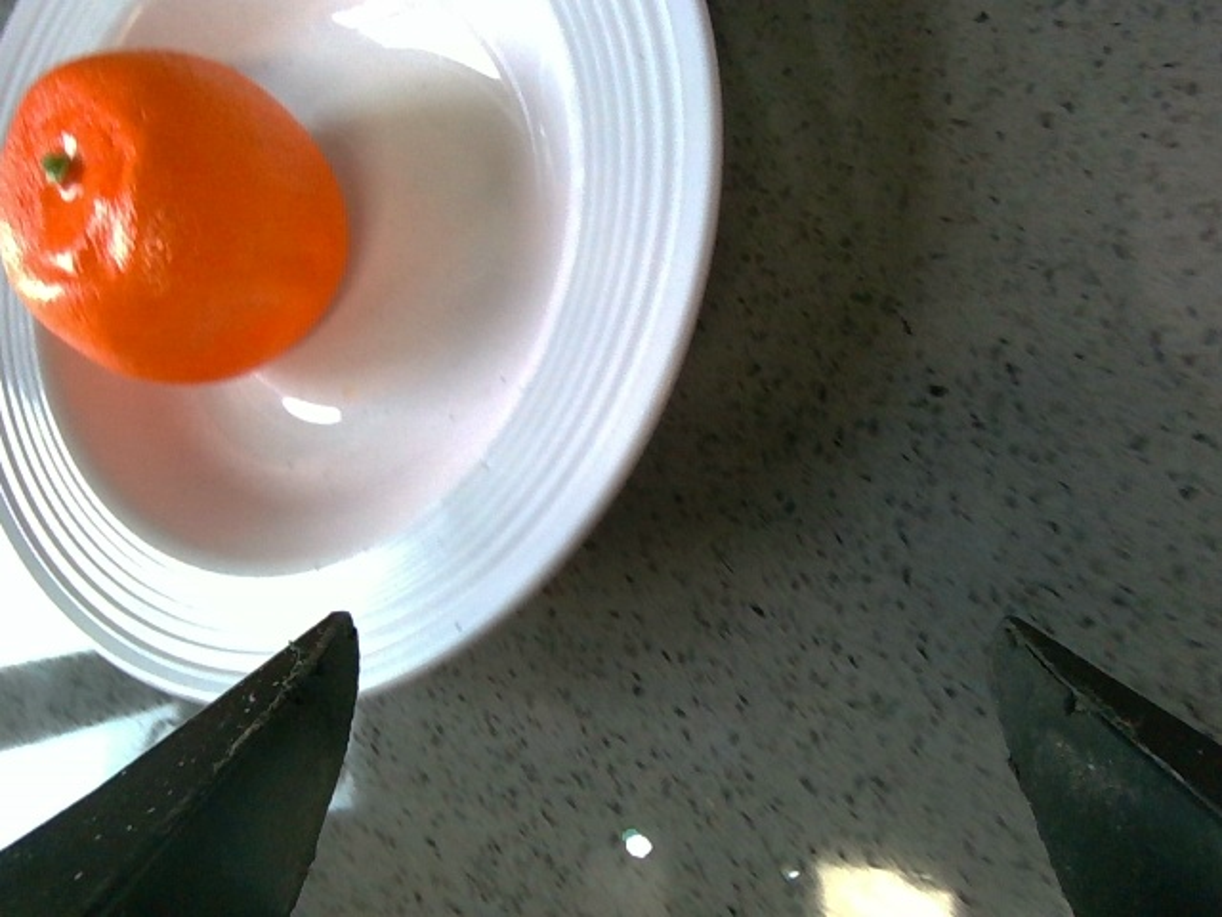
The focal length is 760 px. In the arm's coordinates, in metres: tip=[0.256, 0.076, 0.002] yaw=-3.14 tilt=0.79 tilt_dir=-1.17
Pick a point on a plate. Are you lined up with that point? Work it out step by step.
Plate: pixel (640, 287)
Going straight down, the gripper lands at: (759, 628)
Offset right in the picture ≈ -0.013 m
Offset up in the picture ≈ 0.061 m
Picture right, in the arm's axes = (cos(yaw), sin(yaw)) = (cos(-3.14), sin(-3.14)) = (-1.000, -0.002)
Picture up, in the arm's axes = (-sin(yaw), cos(yaw)) = (0.002, -1.000)
Move = offset right × picture right + offset up × picture up = -0.013 × (-1.000, -0.002) + 0.061 × (0.002, -1.000) = (0.013, -0.061) m
New position = tip + move = (0.256, 0.076) + (0.013, -0.061) = (0.269, 0.015) m
Length of the move = √(0.013² + (-0.061)²) = 0.062 m
Lined up (within 0.02 m)? 0.062 ≥ 0.02, so no
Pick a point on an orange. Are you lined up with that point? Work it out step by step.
Orange: pixel (174, 214)
Going straight down, the gripper lands at: (759, 628)
Offset right in the picture ≈ -0.103 m
Offset up in the picture ≈ 0.078 m
Picture right, in the arm's axes = (cos(yaw), sin(yaw)) = (cos(-3.14), sin(-3.14)) = (-1.000, -0.002)
Picture up, in the arm's axes = (-sin(yaw), cos(yaw)) = (0.002, -1.000)
Move = offset right × picture right + offset up × picture up = -0.103 × (-1.000, -0.002) + 0.078 × (0.002, -1.000) = (0.103, -0.078) m
New position = tip + move = (0.256, 0.076) + (0.103, -0.078) = (0.359, -0.002) m
Length of the move = √(0.103² + (-0.078)²) = 0.129 m
Lined up (within 0.02 m)? 0.129 ≥ 0.02, so no
